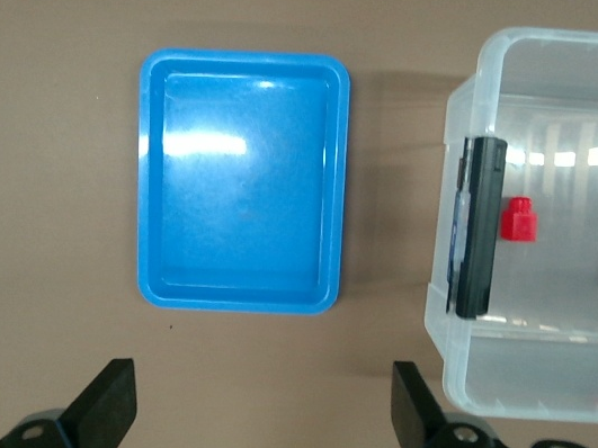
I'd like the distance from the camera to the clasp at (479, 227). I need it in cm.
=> 42.1 centimeters
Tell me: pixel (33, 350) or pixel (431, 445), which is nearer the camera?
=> Pixel (431, 445)
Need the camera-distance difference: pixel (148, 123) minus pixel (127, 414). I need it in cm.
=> 40.2 centimeters
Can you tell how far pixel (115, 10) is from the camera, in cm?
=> 55.4 centimeters
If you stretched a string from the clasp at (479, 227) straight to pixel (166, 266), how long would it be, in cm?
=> 39.8 centimeters
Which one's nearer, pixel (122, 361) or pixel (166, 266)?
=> Pixel (122, 361)
